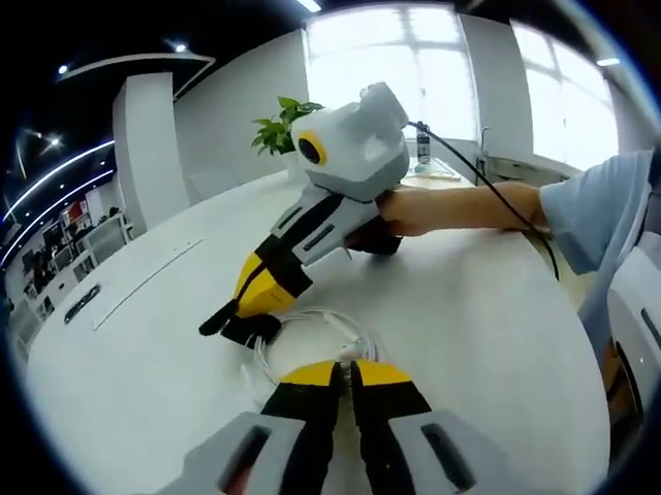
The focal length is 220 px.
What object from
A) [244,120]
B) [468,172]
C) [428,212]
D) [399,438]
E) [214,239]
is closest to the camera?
[399,438]

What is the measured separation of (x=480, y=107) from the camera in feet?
4.268

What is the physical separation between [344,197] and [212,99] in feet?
11.023

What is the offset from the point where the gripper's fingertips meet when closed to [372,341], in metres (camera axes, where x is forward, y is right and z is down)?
(0.023, 0.025, 0.008)

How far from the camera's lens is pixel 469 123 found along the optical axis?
4.980 feet

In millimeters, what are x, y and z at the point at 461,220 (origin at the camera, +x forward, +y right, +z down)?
(225, 141, -46)

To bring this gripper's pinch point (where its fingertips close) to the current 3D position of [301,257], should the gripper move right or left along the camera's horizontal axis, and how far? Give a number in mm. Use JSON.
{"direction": "left", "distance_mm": 26}

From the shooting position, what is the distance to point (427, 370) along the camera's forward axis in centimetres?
12.3

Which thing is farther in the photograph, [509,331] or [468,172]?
[468,172]

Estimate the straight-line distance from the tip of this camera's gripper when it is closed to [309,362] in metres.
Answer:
0.031

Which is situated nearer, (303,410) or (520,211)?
(303,410)

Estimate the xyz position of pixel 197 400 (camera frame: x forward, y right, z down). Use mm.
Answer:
(107, -103, 101)

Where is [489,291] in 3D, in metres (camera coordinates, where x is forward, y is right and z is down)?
(0.173, 0.142, 0.030)

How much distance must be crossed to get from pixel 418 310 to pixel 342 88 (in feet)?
7.912

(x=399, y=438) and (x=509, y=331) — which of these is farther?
(x=509, y=331)

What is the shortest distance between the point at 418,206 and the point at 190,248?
419 millimetres

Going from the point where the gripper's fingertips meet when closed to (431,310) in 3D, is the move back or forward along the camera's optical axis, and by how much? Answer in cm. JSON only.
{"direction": "forward", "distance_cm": 4.5}

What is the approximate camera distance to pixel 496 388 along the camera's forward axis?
9.6cm

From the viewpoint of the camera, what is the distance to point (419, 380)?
0.389 ft

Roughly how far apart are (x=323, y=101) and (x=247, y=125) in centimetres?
102.2

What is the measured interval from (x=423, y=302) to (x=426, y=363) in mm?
62

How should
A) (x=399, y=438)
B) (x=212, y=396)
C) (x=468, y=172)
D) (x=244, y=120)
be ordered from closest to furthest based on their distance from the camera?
1. (x=399, y=438)
2. (x=212, y=396)
3. (x=468, y=172)
4. (x=244, y=120)

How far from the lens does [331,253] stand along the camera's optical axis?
0.501 feet

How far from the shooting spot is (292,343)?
0.496 feet

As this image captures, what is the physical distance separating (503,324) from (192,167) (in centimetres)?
384.0

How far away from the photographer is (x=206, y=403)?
0.348 ft

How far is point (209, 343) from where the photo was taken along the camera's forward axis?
157 mm
